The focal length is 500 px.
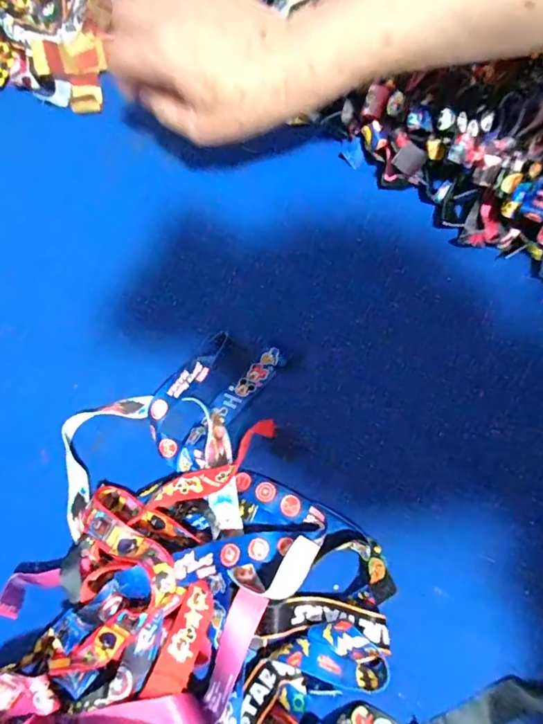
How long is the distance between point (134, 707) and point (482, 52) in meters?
0.43

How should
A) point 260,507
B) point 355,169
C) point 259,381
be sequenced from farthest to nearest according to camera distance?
point 355,169 > point 259,381 > point 260,507

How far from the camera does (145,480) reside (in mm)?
440

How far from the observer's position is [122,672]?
30.8 centimetres

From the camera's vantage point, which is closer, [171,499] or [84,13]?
[171,499]

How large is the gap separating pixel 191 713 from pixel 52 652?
98mm

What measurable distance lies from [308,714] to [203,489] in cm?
15.5

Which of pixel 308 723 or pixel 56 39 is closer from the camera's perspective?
pixel 308 723

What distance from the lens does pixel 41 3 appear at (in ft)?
1.47

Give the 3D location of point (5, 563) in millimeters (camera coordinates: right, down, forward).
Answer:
(-281, 212, 528)

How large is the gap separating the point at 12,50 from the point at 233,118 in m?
0.28

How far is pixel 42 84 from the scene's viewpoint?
1.489 feet

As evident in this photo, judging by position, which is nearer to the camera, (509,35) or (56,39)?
(509,35)

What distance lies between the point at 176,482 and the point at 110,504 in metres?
0.06

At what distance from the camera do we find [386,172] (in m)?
0.41

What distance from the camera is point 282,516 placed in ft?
1.13

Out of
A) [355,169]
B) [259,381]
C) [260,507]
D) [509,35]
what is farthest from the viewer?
[355,169]

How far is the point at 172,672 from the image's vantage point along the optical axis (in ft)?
0.98

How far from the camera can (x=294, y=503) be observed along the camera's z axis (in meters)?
0.35

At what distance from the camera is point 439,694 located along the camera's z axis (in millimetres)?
318

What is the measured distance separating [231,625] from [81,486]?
142 millimetres

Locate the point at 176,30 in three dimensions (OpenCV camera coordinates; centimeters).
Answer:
(-5.9, -20.5, 30.9)

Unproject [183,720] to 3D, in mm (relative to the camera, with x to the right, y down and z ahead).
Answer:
(-51, 208, 290)
